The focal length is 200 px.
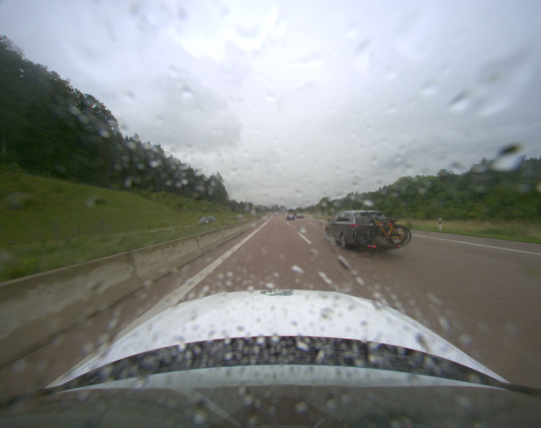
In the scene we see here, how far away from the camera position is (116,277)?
3824mm

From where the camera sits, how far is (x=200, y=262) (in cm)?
660

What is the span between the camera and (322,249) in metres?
8.57

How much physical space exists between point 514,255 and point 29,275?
482 inches

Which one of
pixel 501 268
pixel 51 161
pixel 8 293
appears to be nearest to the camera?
pixel 8 293

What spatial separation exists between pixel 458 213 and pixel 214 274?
3662 cm

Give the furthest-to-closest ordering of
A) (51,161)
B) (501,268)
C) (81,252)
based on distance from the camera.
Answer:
(51,161)
(501,268)
(81,252)

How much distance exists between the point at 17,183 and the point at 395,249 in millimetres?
52021

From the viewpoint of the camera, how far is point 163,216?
176 feet

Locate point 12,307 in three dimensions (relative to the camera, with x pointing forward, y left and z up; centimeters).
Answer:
(233, 302, -108)

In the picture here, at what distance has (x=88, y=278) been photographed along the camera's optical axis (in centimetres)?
329

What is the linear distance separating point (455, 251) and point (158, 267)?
10.2 m

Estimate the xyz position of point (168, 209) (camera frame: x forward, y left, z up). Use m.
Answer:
(63.50, 33.28, 0.95)

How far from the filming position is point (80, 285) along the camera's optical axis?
3133 millimetres

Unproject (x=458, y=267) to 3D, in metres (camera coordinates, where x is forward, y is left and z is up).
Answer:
(5.42, -4.92, -1.45)

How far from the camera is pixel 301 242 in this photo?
1063 cm

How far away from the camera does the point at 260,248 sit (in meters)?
8.98

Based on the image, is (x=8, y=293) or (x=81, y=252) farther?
(x=81, y=252)

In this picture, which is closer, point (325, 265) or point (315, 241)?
point (325, 265)

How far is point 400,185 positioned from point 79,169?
8174 centimetres

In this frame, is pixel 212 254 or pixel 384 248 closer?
pixel 384 248

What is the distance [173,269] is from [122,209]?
160ft

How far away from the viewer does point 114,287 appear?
12.3 feet
